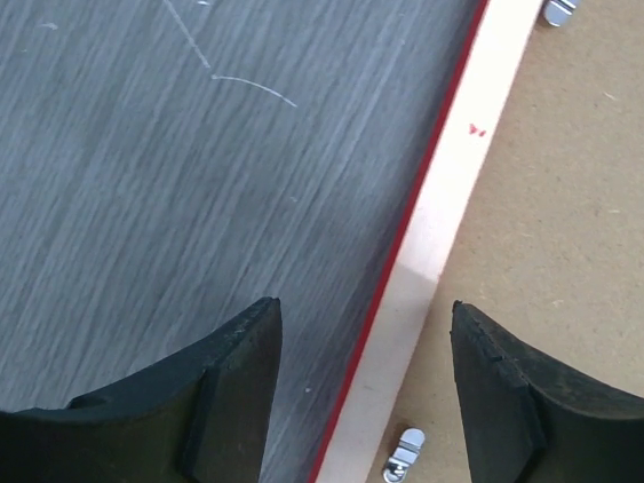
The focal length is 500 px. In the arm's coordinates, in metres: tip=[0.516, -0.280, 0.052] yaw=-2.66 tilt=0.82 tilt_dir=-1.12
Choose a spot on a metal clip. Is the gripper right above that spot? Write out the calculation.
Metal clip: at (402, 459)
Going straight down, the gripper lands at: (362, 297)
Offset right in the picture ≈ 0.013 m
Offset up in the picture ≈ -0.054 m
Picture right, in the arm's axes = (cos(yaw), sin(yaw)) = (cos(-2.66), sin(-2.66)) = (-0.886, -0.463)
Picture up, in the arm's axes = (-sin(yaw), cos(yaw)) = (0.463, -0.886)
Move = offset right * picture right + offset up * picture up = 0.013 * (-0.886, -0.463) + (-0.054) * (0.463, -0.886) = (-0.037, 0.042) m
Target = tip + move = (0.516, -0.280) + (-0.037, 0.042) = (0.479, -0.238) m
Length of the move = sqrt((-0.037)^2 + 0.042^2) = 0.056 m
Lined up (within 0.02 m)? 0.056 >= 0.02, so no
